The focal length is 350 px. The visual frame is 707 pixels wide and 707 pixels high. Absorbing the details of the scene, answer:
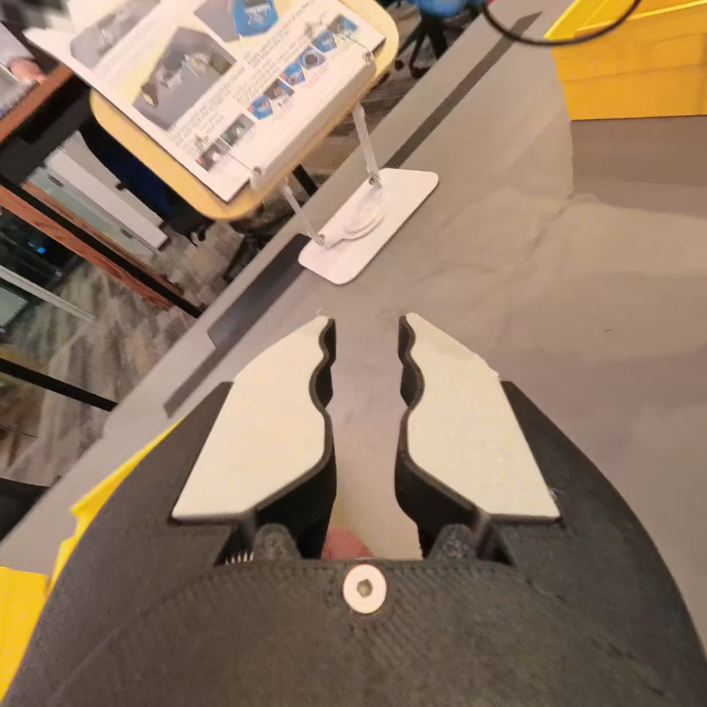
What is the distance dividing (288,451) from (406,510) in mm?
29

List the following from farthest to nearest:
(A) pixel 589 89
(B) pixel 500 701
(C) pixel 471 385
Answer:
(A) pixel 589 89 > (C) pixel 471 385 > (B) pixel 500 701

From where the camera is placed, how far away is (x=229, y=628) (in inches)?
1.83

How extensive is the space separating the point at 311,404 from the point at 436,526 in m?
0.038

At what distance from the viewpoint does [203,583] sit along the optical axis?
51 mm

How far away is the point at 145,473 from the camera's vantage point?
0.072 metres

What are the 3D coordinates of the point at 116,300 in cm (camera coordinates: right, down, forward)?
(-239.9, -54.8, 364.8)

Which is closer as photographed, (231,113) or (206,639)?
(206,639)

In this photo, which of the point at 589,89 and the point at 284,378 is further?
the point at 589,89

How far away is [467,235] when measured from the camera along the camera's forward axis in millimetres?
417

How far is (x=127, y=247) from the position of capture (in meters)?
3.864

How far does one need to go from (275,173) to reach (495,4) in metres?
0.738

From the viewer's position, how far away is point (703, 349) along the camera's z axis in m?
0.234

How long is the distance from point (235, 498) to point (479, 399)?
59 millimetres

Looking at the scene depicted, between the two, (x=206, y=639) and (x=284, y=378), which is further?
(x=284, y=378)

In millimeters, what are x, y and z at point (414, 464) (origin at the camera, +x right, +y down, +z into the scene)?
(13, 23, 71)

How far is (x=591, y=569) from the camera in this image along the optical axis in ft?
0.176

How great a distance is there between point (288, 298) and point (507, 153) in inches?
14.86

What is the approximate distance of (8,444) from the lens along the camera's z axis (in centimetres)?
304.7

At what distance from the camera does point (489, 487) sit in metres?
0.066

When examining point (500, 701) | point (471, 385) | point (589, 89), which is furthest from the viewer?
point (589, 89)

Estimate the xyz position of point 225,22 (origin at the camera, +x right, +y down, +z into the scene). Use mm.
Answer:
(-152, -399, 419)
